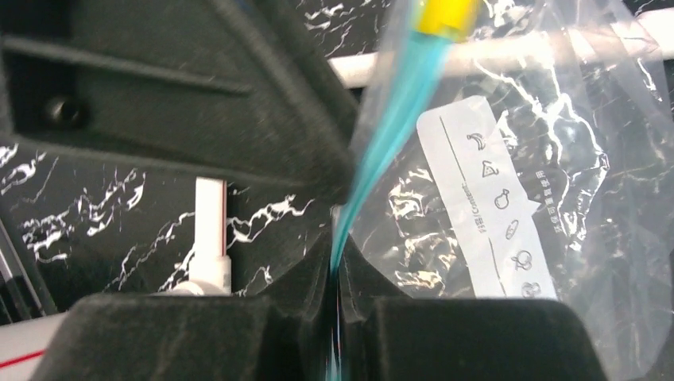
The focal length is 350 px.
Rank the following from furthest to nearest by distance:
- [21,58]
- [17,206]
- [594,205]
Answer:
[17,206] > [594,205] > [21,58]

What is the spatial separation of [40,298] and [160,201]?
16.8 centimetres

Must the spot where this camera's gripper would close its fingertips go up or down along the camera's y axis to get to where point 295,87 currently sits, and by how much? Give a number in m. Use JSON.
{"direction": "up", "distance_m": 0.044}

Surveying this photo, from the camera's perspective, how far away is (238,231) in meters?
0.309

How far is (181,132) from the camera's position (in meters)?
0.089

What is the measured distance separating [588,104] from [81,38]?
306 mm

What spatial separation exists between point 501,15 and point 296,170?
0.277 meters

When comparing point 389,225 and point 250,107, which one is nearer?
point 250,107

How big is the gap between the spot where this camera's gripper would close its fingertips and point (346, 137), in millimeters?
54

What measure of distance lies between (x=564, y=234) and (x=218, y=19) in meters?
0.268

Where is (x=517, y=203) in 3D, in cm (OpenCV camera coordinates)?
(14.2, 0.8, 27.1)

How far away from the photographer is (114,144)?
0.087m

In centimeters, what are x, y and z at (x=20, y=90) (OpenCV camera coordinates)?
(-7.1, -2.3, 7.6)

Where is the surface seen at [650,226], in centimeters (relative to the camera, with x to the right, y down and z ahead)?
(21.7, 2.3, 23.7)

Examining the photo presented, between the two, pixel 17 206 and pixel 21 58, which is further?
pixel 17 206

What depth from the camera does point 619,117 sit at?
0.821ft

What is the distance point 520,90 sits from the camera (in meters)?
0.268

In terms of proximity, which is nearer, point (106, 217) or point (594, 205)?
point (594, 205)

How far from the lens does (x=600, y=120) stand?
25.3cm

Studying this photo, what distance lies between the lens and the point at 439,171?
0.294 m

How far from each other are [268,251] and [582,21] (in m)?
0.312

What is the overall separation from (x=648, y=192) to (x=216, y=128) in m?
0.293

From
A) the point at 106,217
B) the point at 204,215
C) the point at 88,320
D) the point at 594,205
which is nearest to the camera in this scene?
the point at 88,320

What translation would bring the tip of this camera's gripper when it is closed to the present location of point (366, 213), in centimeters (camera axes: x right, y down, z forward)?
(2.6, -0.3, 13.6)

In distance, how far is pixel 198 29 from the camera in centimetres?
7.9

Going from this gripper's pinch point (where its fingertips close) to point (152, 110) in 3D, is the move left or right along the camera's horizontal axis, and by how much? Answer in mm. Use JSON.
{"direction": "left", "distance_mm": 45}

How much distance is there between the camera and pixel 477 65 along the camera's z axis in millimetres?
276
